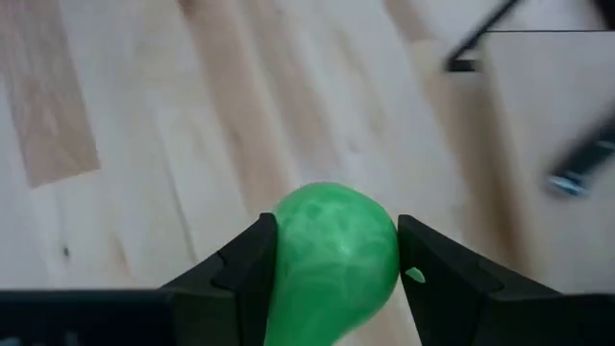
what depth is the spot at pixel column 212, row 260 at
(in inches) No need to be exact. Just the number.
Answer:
3
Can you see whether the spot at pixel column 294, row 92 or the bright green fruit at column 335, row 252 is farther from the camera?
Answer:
spot at pixel column 294, row 92
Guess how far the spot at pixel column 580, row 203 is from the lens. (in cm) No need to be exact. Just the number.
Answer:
21
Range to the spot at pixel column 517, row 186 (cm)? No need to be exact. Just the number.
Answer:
21
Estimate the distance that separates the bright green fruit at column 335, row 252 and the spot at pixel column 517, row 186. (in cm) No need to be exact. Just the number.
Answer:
19
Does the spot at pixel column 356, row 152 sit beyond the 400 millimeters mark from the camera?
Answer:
no
